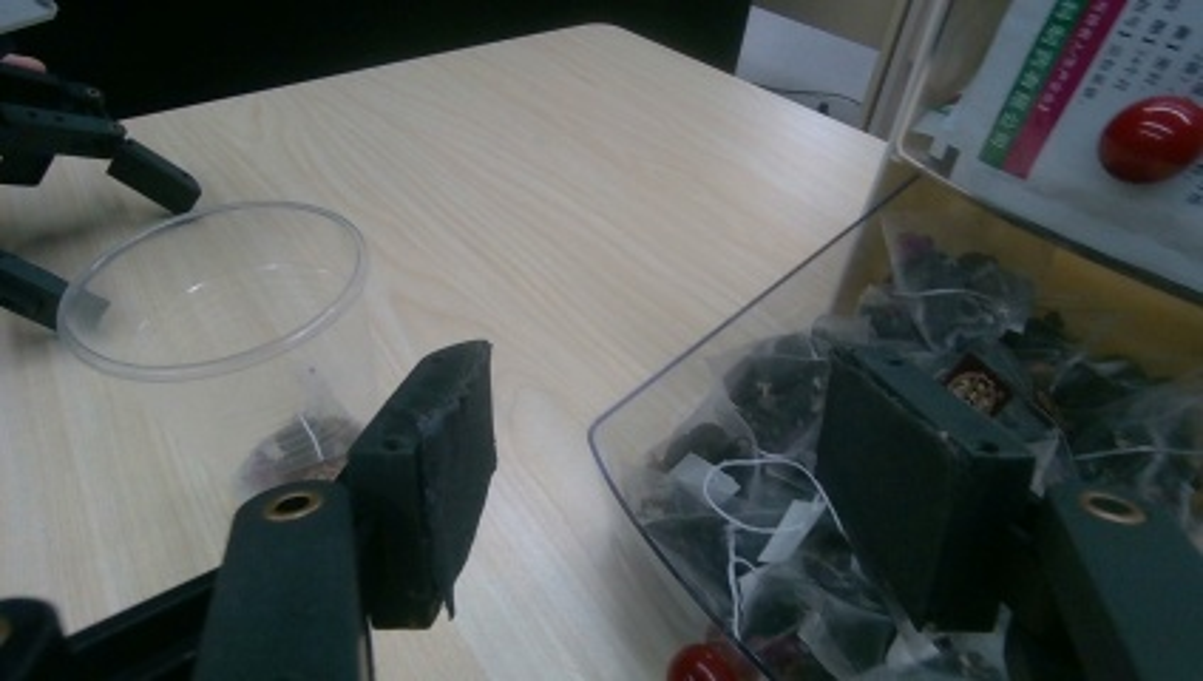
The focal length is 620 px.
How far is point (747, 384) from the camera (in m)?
0.192
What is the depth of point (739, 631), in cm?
14.7
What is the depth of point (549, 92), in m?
0.470
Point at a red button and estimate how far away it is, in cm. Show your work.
Position in the image: (1150, 137)
Opposite edges: (1150, 97), (1150, 183)
Span in pixels = 183 − 97 = 86 px
Real span ≈ 1.7 cm
Distance from the camera = focal length × real span ÷ span in pixels = 620 × 1.7 ÷ 86 = 12.3 cm
